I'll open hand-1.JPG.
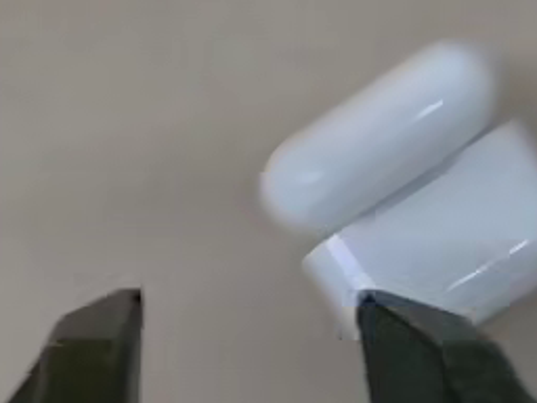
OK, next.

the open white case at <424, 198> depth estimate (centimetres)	16
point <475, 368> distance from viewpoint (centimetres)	8
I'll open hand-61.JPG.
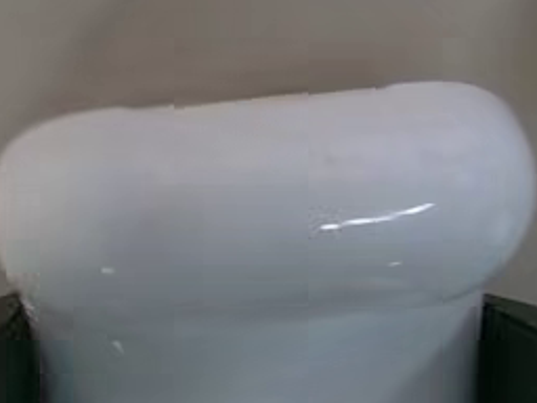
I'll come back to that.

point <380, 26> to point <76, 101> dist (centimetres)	3
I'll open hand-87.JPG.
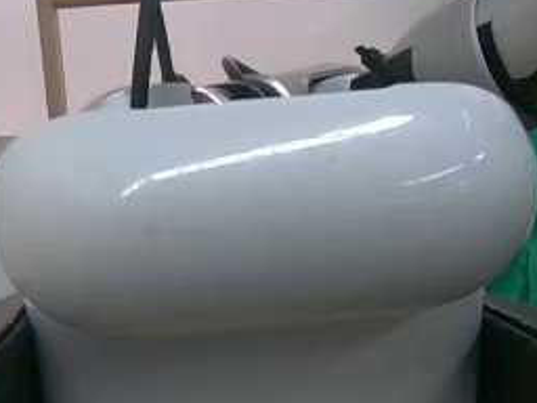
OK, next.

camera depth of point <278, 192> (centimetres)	8
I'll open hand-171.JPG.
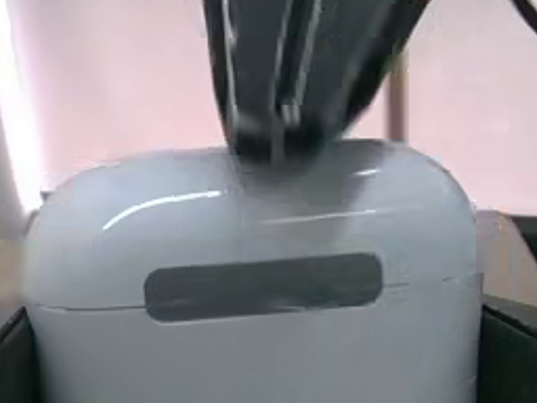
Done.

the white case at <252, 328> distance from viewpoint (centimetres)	9
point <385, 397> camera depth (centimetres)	9
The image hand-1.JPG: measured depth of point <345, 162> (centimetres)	16
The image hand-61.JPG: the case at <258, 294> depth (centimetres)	8
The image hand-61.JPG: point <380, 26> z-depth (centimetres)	8
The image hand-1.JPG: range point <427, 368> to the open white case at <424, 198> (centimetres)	8
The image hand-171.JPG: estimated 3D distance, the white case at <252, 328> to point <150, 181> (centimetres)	2
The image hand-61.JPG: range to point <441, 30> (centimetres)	9
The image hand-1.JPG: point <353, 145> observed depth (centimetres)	16
